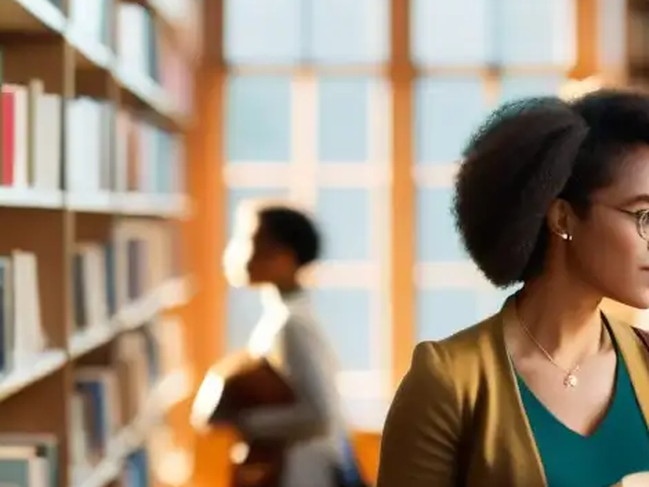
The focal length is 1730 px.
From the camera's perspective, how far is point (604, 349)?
2376mm

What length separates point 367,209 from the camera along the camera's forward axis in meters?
9.27

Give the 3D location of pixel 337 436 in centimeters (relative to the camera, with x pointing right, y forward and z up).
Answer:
(4, 535, -60)

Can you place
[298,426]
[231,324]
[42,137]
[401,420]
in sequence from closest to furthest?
[401,420] → [42,137] → [298,426] → [231,324]

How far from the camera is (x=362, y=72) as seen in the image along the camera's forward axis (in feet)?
30.4

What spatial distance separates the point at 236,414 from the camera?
5350mm

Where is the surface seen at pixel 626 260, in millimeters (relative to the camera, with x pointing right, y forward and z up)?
(401, 2284, -22)

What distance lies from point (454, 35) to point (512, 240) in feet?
23.3

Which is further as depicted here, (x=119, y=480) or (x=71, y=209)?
(x=119, y=480)

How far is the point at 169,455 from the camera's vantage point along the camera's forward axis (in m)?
7.51

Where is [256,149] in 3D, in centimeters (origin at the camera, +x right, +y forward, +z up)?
(-36, 924, 50)

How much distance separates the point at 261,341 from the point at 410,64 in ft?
13.3

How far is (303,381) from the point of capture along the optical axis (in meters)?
5.31

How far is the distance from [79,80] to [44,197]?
53.1 inches

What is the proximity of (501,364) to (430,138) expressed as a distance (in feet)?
23.0

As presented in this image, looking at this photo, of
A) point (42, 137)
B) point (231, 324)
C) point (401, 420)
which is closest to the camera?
point (401, 420)

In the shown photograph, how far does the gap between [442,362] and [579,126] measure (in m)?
0.37

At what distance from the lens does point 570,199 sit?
234cm

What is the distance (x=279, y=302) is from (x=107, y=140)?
756 millimetres

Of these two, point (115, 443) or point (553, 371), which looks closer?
point (553, 371)

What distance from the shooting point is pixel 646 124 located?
2.36 metres

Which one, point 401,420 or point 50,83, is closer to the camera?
point 401,420

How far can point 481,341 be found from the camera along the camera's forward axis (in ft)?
7.53
